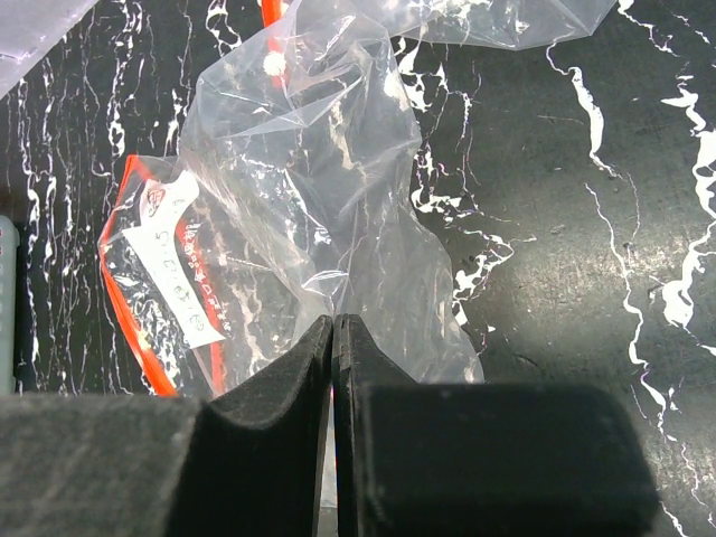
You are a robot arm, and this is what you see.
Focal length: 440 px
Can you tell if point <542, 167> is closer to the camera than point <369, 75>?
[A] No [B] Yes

[B]

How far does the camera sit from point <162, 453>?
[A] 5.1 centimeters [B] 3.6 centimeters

[B]

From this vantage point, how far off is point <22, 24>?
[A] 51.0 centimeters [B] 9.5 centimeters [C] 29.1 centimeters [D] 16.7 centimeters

[A]

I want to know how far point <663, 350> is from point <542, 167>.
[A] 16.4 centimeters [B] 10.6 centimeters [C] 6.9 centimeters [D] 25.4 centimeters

[B]

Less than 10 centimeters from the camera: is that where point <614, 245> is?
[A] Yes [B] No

[B]

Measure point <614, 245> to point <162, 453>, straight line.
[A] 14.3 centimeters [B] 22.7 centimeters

[B]

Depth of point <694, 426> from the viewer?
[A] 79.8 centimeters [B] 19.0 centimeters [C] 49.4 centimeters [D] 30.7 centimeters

[B]

